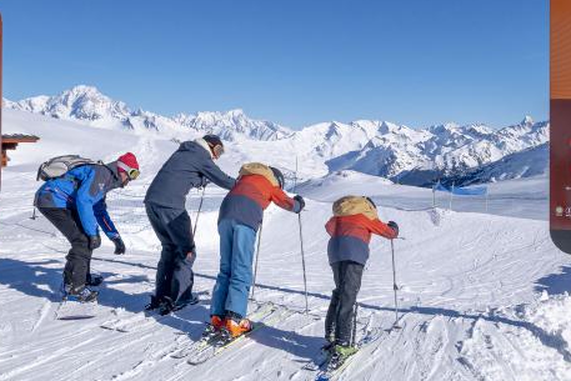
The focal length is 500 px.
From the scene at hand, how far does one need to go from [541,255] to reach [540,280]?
2520 mm

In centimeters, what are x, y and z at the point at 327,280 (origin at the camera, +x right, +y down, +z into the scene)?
(72, 151, 842)

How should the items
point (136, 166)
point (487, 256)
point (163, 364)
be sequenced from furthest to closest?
1. point (487, 256)
2. point (136, 166)
3. point (163, 364)

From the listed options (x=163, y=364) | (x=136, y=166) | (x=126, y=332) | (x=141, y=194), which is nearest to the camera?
(x=163, y=364)

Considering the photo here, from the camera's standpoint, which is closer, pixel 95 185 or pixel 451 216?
pixel 95 185

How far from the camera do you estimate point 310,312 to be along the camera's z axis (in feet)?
19.9

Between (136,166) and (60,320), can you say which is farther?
(136,166)

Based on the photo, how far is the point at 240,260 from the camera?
4.86m

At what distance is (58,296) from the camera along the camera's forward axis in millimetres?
6514

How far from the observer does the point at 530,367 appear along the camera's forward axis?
423 cm

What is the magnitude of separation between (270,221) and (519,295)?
8020 millimetres

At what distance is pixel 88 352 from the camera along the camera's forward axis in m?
4.77

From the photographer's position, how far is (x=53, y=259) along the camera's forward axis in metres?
8.77

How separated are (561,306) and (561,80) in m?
3.31

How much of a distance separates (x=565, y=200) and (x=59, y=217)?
208 inches

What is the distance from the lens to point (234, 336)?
16.2 feet

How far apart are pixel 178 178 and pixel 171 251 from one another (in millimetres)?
905

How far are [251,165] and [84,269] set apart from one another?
2628 mm

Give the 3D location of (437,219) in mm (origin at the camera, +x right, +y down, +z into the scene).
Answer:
(4257, 808, 13789)

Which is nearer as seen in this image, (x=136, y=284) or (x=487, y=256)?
(x=136, y=284)

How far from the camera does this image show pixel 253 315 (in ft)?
19.3

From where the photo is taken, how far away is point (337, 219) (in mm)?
4707

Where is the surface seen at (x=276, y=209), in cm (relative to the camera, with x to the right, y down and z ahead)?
(-23, 55, 1461)
